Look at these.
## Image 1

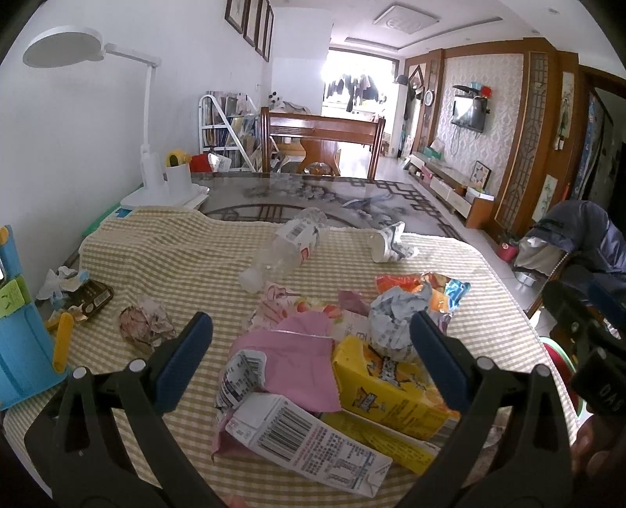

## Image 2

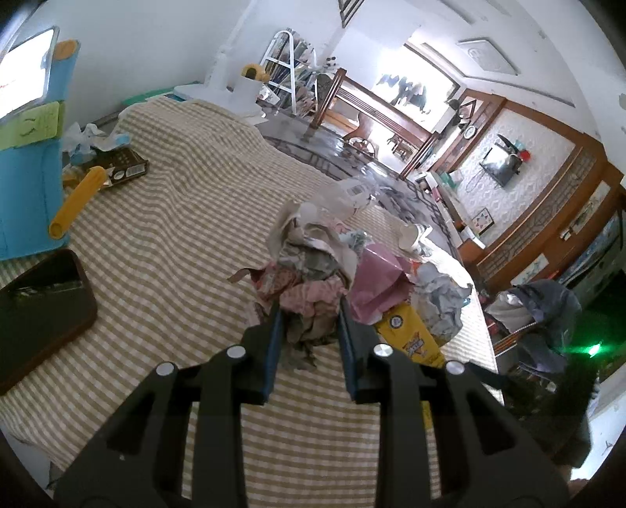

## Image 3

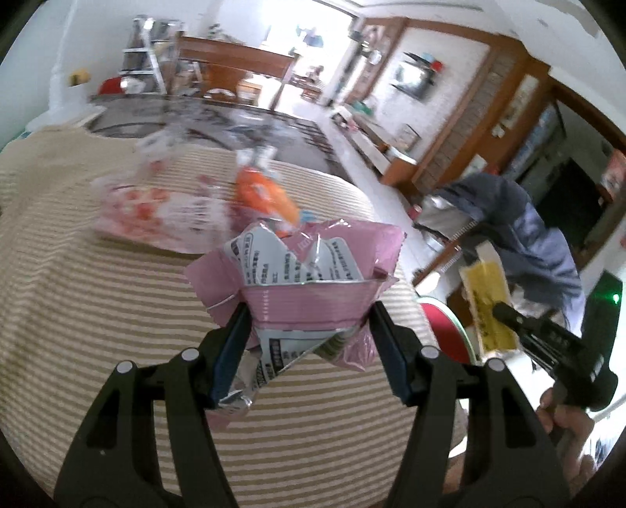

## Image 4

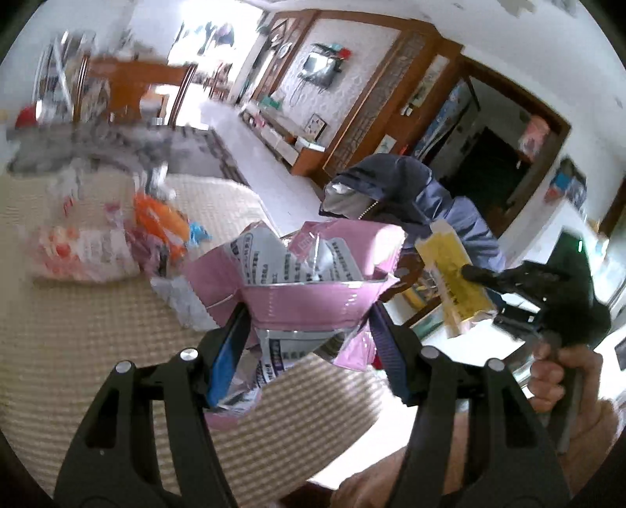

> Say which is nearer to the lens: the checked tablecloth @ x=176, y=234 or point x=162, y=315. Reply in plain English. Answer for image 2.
Of the two, the checked tablecloth @ x=176, y=234 and point x=162, y=315, the one nearest the camera is point x=162, y=315.
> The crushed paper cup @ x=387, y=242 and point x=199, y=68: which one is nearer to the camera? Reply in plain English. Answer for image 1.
For the crushed paper cup @ x=387, y=242 versus point x=199, y=68, closer to the camera is the crushed paper cup @ x=387, y=242.
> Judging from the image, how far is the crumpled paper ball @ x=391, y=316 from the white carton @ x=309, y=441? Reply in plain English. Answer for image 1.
Measured in 3D, the distance from the crumpled paper ball @ x=391, y=316 to the white carton @ x=309, y=441 is 11.6 centimeters.
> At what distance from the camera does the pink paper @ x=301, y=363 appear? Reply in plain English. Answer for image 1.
The pink paper @ x=301, y=363 appears at a camera distance of 15.5 centimeters.
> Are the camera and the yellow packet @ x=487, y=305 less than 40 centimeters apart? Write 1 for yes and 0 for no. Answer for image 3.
1
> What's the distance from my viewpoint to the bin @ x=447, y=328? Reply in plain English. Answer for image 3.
The bin @ x=447, y=328 is at a depth of 48.6 centimeters.
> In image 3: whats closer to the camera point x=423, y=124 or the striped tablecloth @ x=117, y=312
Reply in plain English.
From the camera's viewpoint, the closer of point x=423, y=124 and the striped tablecloth @ x=117, y=312 is the striped tablecloth @ x=117, y=312.
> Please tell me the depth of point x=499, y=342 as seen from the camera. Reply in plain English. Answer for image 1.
From the lens, point x=499, y=342 is about 25.0 centimeters away.
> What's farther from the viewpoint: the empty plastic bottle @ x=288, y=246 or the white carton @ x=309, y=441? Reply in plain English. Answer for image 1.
Between the empty plastic bottle @ x=288, y=246 and the white carton @ x=309, y=441, the object deeper in the scene is the empty plastic bottle.
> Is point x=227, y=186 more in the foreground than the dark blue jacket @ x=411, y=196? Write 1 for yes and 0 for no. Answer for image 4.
1
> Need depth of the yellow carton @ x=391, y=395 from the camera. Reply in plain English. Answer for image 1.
The distance from the camera to the yellow carton @ x=391, y=395 is 14.8 centimeters.
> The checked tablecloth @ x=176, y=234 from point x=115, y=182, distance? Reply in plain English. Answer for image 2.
Measured in 3D, the distance from the checked tablecloth @ x=176, y=234 to point x=115, y=182 is 10.7 centimeters.
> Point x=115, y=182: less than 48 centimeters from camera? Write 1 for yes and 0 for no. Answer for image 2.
1
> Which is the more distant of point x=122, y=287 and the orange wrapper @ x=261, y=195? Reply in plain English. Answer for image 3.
Of point x=122, y=287 and the orange wrapper @ x=261, y=195, the more distant from the viewpoint is the orange wrapper @ x=261, y=195.
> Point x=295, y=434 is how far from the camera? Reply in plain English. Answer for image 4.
Relative to the camera, point x=295, y=434 sits at a depth of 20.1 centimeters.
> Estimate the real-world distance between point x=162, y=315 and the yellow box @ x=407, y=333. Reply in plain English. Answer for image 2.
The direct distance between point x=162, y=315 and the yellow box @ x=407, y=333 works out to 21.0 centimeters.
